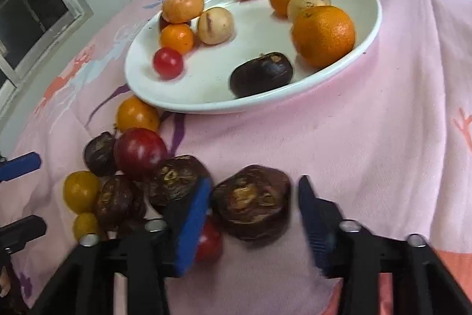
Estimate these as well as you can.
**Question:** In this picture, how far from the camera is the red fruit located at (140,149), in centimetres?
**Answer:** 13.6 centimetres

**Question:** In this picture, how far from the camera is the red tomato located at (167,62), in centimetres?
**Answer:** 19.1 centimetres

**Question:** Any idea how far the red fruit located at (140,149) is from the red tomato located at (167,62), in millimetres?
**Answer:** 89 millimetres

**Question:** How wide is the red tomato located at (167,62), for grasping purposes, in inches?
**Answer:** 1.1 inches

